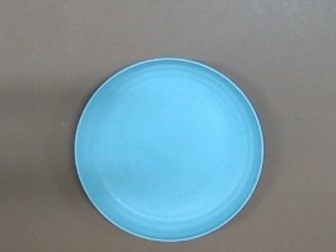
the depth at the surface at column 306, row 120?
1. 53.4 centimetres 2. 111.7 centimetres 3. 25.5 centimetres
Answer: 1
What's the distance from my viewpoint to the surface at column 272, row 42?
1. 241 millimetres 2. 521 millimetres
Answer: 2
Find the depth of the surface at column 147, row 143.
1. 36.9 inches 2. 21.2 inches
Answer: 2
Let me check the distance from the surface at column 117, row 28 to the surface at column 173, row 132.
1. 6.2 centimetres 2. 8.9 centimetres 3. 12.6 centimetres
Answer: 3
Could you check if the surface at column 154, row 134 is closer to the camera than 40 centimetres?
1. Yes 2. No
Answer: 2
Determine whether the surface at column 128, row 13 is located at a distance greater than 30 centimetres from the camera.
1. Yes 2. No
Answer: 1
